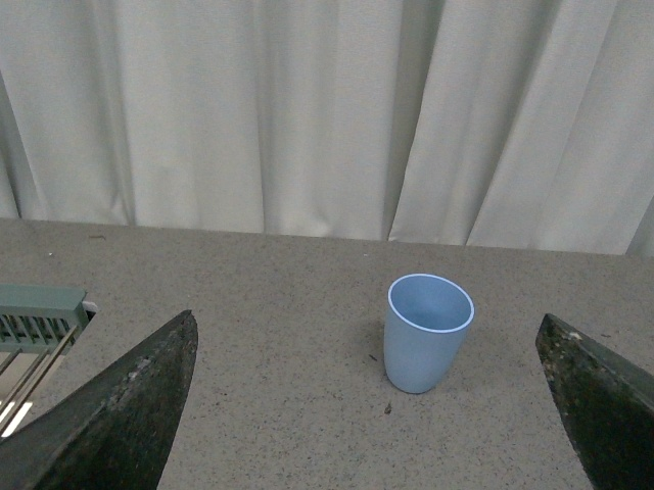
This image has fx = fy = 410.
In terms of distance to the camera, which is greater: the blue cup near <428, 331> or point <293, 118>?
point <293, 118>
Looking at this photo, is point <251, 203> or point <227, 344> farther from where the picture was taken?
point <251, 203>
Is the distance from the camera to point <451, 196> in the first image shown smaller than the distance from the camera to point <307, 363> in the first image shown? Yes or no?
no
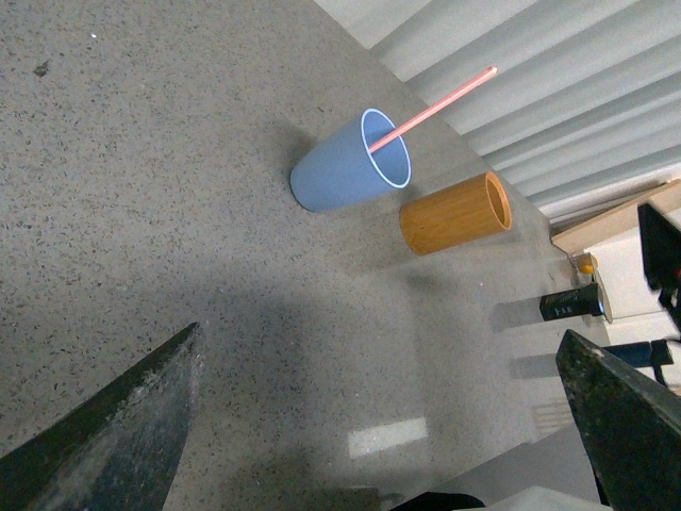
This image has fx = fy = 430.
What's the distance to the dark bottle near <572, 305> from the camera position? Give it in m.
0.95
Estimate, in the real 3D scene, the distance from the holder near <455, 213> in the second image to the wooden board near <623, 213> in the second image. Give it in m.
0.97
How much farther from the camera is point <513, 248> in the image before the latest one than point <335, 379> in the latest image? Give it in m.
0.25
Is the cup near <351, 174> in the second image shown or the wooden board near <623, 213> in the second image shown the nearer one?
cup
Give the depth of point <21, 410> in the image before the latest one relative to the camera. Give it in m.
0.39
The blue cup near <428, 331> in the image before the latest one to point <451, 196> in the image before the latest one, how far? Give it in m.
0.34
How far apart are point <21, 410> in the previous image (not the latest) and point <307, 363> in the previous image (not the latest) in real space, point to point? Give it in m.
0.27
